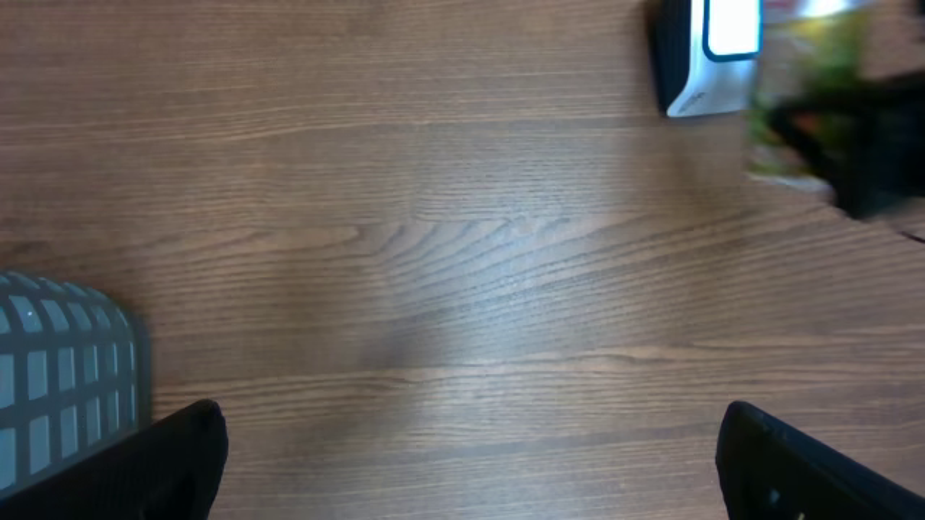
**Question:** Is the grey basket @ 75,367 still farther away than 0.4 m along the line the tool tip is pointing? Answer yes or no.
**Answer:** no

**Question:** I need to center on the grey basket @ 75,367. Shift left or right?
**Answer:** left

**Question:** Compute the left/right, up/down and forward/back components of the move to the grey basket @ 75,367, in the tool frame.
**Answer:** 0.235 m to the left; 0.109 m down; 0.153 m forward

